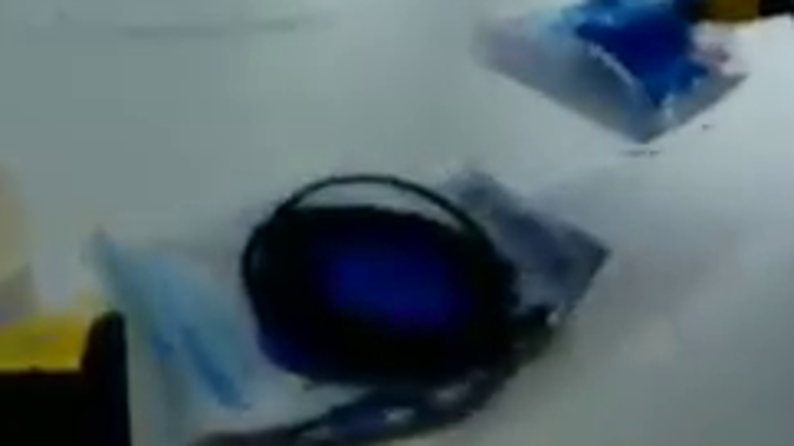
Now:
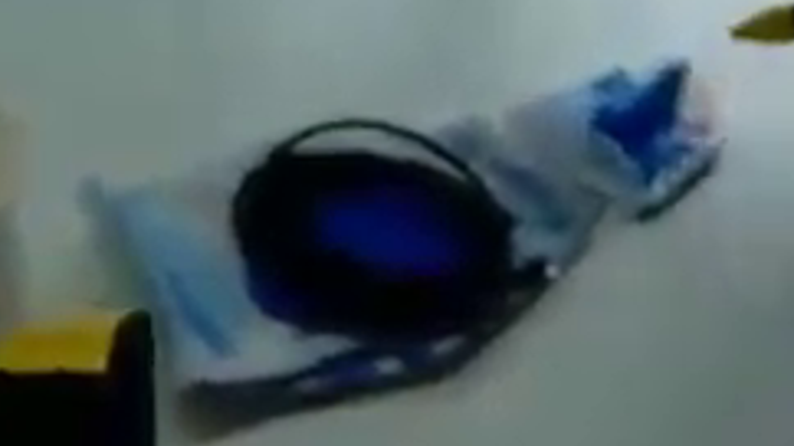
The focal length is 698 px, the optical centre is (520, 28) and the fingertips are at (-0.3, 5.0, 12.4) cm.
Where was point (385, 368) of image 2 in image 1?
[394, 417]
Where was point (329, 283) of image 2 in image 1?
[337, 334]
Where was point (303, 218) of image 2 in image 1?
[310, 271]
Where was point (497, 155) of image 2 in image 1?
[498, 205]
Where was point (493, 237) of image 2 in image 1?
[496, 286]
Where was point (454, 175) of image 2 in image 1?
[456, 226]
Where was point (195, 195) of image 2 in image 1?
[204, 250]
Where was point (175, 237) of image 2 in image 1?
[186, 292]
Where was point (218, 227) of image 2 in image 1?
[228, 282]
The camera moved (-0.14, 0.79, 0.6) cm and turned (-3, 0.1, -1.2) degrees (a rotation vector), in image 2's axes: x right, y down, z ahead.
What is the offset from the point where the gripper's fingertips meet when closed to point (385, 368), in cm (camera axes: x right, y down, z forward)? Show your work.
In image 1: (394, 417)
Lens distortion: too large to triangulate
Depth by eye ≈ 21.8 cm
Right of the camera ≈ -4.7 cm
Down from the camera ≈ 11.8 cm
From the fingertips = (right, down, depth) - fingertips = (-4.7, 11.8, 21.8) - (-0.3, 5.0, 12.4) = (-4.4, 6.8, 9.4) cm
Between the fingers? no
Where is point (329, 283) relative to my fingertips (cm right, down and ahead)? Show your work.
In image 1: (337, 334)
Lens distortion: too large to triangulate
Depth by eye ≈ 23.9 cm
Right of the camera ≈ -7.1 cm
Down from the camera ≈ 9.4 cm
From the fingertips = (right, down, depth) - fingertips = (-7.1, 9.4, 23.9) - (-0.3, 5.0, 12.4) = (-6.8, 4.4, 11.5) cm
Between the fingers? no
